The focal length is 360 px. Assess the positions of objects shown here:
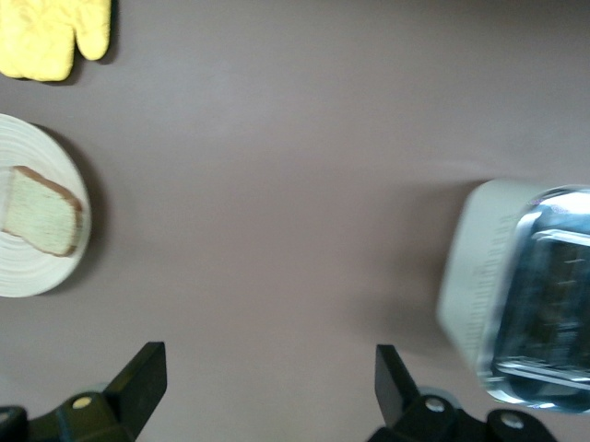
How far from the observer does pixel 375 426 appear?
1.999 ft

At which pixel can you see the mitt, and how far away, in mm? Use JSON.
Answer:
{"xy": [54, 36], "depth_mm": 535}

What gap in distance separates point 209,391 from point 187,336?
109mm

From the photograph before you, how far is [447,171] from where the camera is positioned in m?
0.529

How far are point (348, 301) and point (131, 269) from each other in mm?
369

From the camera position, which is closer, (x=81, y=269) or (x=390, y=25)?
(x=390, y=25)

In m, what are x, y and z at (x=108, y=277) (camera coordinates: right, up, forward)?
(-0.325, -0.095, 0.609)

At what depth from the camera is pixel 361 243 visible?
0.558m

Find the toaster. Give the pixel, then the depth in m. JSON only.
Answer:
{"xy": [515, 295], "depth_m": 0.376}

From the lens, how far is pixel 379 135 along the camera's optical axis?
20.83 inches

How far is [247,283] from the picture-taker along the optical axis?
586 millimetres

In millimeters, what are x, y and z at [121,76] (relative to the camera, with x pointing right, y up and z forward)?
(-274, 227, 550)

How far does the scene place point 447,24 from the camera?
1.627 ft

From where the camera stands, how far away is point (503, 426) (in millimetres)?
93

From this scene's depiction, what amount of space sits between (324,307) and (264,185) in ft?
0.720

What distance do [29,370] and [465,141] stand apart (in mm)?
849

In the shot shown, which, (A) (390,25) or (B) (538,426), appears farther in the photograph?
(A) (390,25)

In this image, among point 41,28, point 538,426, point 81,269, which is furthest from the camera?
point 81,269

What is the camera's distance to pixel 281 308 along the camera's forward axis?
58.8cm
